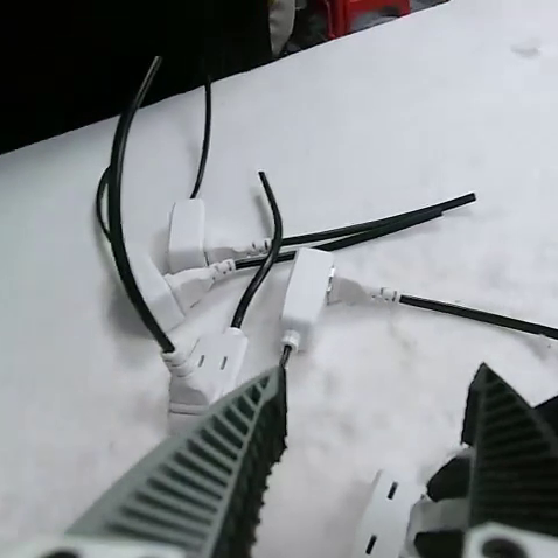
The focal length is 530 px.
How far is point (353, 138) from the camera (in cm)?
38.6
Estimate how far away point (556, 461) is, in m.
0.090
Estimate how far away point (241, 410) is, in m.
0.110
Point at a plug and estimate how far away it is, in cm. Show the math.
Location: (312, 271)
Endpoints: (285, 295), (325, 304)
Apparent size = sqrt((325 - 285)^2 + (304 - 295)^2) = 41 px
True size ≈ 2.1 cm
Depth = focal length * true size / apparent size = 530 * 2.1 / 41 = 27.1 cm
